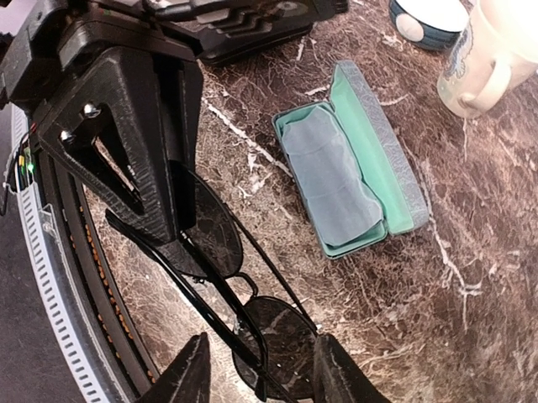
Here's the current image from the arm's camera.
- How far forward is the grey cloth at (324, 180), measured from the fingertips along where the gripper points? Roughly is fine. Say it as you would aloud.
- Nineteen centimetres
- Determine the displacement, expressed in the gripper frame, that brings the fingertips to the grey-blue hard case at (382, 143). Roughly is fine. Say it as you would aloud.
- Right nine centimetres / up four centimetres / forward fifteen centimetres
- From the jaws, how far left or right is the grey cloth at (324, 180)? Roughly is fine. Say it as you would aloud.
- Right six centimetres
